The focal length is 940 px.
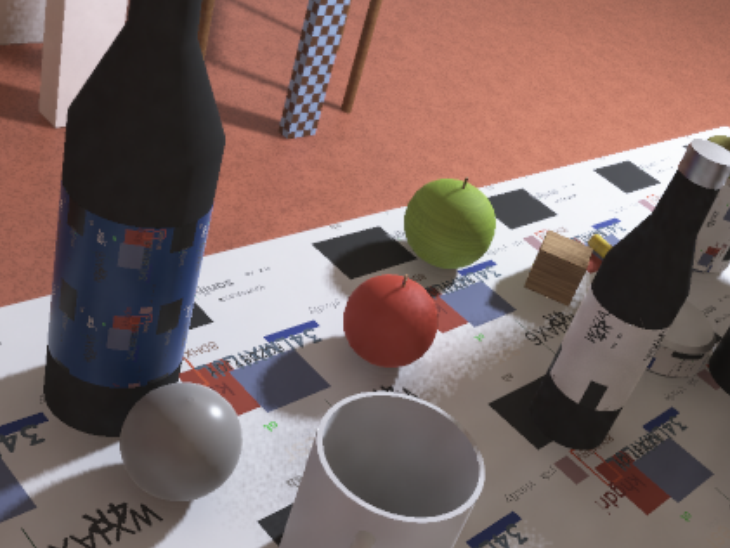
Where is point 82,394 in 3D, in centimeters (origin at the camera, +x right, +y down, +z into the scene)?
(-15.8, 6.8, 54.2)

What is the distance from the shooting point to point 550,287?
2.628ft

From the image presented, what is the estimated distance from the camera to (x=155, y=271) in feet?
1.627

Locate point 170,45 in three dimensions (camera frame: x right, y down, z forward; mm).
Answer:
(-88, -104, 446)

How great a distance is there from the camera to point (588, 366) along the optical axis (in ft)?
2.027

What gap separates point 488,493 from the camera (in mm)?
599

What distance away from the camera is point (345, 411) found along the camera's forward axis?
493mm

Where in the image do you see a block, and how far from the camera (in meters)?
(559,267), 0.790 meters

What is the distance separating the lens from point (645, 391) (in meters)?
0.734

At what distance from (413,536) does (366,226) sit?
41.7 centimetres

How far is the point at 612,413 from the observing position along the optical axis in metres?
0.640

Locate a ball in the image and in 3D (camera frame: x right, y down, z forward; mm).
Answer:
(181, 441), at (-95, 87, 496)

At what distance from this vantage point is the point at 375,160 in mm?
2285
